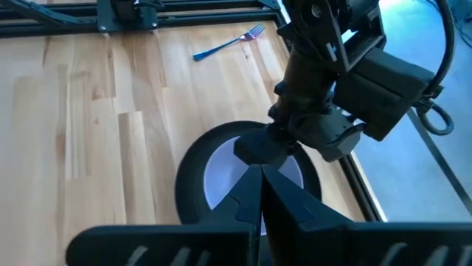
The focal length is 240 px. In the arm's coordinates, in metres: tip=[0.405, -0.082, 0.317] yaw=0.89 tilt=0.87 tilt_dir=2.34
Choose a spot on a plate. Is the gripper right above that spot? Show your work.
Plate: at (193, 177)
Going straight down, the gripper lands at: (218, 239)
Gap right in the image ≈ -0.049 m
Gap up in the image ≈ 0.098 m
Image right, in the arm's axes = (cos(yaw), sin(yaw)) = (cos(0.89), sin(0.89)) = (0.629, 0.777)
Image up, in the arm's axes = (-sin(yaw), cos(yaw)) = (-0.777, 0.629)
Move = gap right × image right + gap up × image up = -0.049 × (0.629, 0.777) + 0.098 × (-0.777, 0.629) = (-0.107, 0.024) m
New position = tip + move = (0.405, -0.082) + (-0.107, 0.024) = (0.298, -0.058) m
Distance to move = √((-0.107)² + 0.024²) = 0.110 m
Lined up (within 0.02 m)? 0.110 ≥ 0.02, so no
